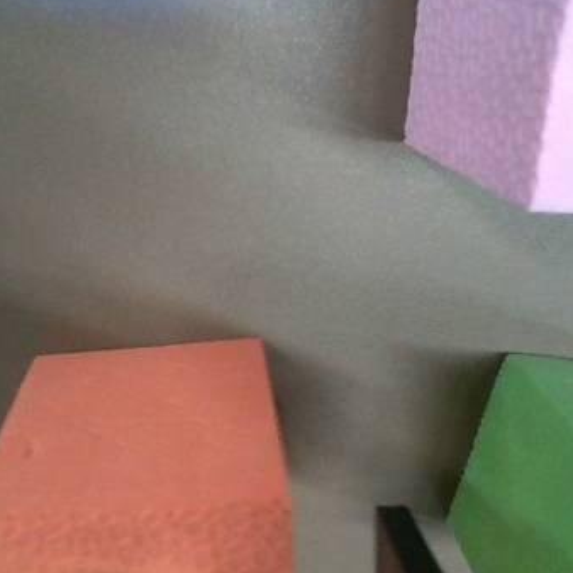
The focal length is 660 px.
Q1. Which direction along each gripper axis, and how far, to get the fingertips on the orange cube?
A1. 0.7 cm left, 2.7 cm up and 4.7 cm back.

